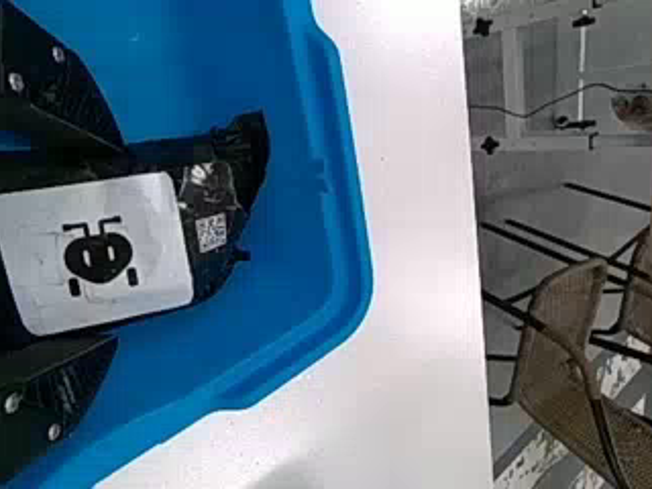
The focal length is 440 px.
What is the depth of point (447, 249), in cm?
35.0
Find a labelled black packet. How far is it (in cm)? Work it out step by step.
Position in the image: (88, 241)
Edge pixels: (84, 157), (103, 325)
Size in pixels = sqrt((103 - 84)^2 + (325 - 157)^2) = 169 px
Physical size ≈ 6.3 cm
Distance from the camera = focal length * physical size / size in pixels = 440 * 6.3 / 169 = 16.4 cm
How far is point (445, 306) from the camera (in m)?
0.363
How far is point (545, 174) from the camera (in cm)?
196.3
